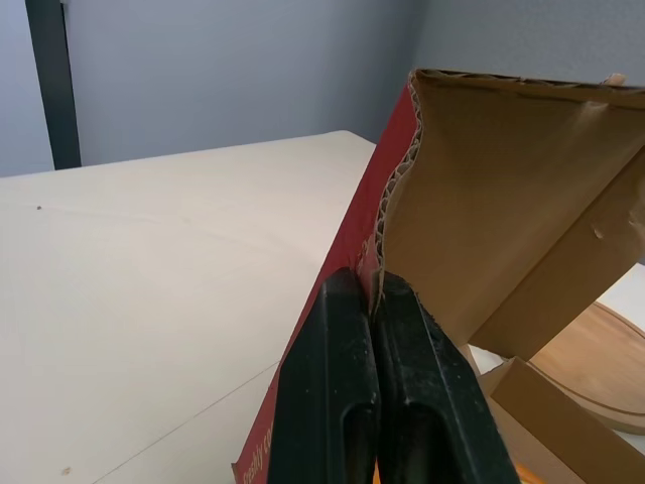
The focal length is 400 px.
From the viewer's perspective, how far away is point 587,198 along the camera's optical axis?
258 mm

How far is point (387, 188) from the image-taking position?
8.0cm

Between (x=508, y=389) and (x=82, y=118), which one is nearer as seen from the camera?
(x=508, y=389)

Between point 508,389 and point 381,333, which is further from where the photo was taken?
point 508,389

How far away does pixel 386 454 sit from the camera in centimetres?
6.1

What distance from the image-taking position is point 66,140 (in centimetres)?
74.7

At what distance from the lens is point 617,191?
0.254 meters

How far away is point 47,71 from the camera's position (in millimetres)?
678

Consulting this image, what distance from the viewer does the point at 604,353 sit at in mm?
407

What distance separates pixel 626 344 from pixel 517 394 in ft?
0.671

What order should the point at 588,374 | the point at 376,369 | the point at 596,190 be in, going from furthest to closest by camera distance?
the point at 588,374, the point at 596,190, the point at 376,369

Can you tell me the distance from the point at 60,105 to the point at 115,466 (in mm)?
700

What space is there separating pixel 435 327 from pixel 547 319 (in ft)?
1.029

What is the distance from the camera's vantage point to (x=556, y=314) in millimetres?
323

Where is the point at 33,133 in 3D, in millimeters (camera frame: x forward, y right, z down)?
(703, -508, -189)

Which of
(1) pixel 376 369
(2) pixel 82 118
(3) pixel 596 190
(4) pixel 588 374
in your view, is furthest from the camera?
(2) pixel 82 118

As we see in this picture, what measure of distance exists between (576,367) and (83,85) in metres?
0.868

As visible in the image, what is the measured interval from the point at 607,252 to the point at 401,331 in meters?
0.288

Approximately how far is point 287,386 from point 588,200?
273 millimetres

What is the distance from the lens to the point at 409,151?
0.078 meters

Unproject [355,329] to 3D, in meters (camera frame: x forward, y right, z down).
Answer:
(0.067, 0.006, 0.015)

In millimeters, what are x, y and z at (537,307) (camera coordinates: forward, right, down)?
(325, 178, 54)

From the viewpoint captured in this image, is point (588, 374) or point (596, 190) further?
point (588, 374)
